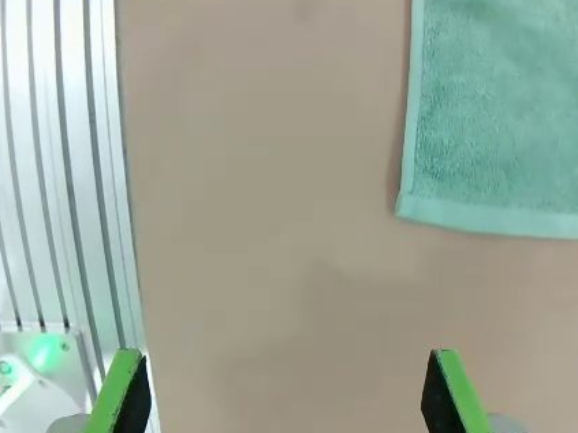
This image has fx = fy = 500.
Q: Quick one: depth of the towel at pixel column 563, row 58? Reply in plain English.
A: The towel at pixel column 563, row 58 sits about 0.279 m away.
Q: Tell me how far into the scene point column 358, row 338 sits, measured from the camera. Reply in plain English.
A: The depth is 0.329 m.
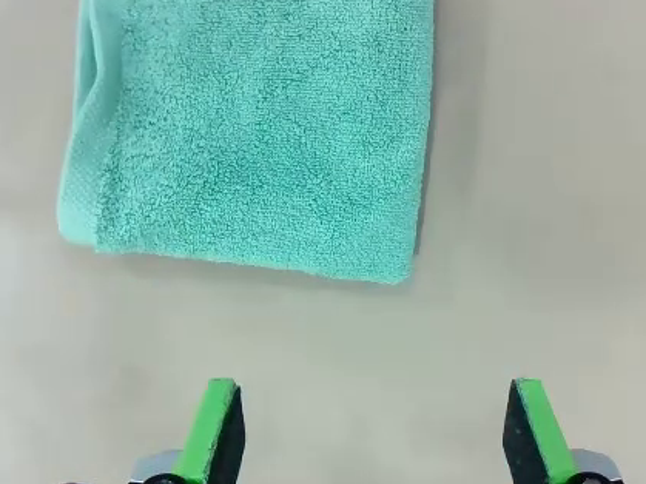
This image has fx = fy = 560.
Q: Quick one: depth of the towel at pixel column 252, row 153? Reply in plain English.
A: The towel at pixel column 252, row 153 sits about 0.256 m away.
Q: Tell me how far into the scene point column 258, row 19 sits, measured from the camera. Reply in plain English.
A: The depth is 0.243 m.
